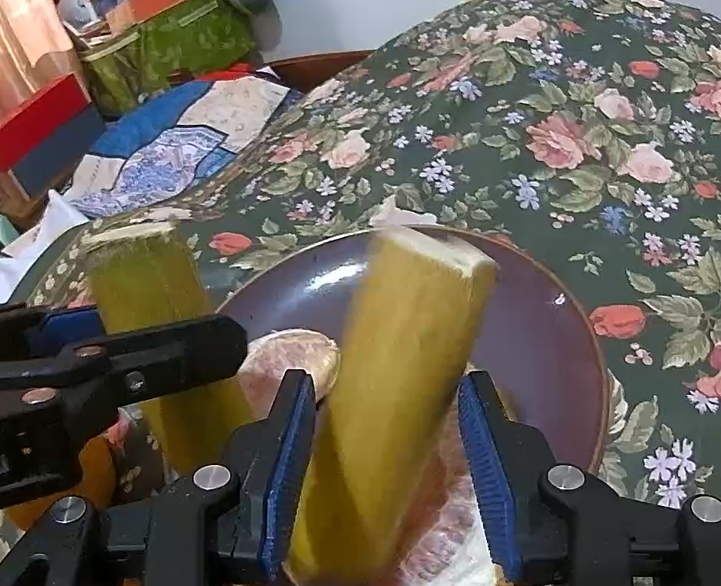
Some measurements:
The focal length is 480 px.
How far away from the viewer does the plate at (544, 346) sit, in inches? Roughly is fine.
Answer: 8 inches
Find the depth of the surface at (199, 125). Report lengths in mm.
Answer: 877 millimeters
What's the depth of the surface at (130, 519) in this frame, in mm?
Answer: 72 millimeters
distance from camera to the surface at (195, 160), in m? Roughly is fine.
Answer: 0.82 meters
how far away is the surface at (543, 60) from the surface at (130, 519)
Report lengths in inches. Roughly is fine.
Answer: 17 inches
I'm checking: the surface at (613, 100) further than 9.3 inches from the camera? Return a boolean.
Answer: true
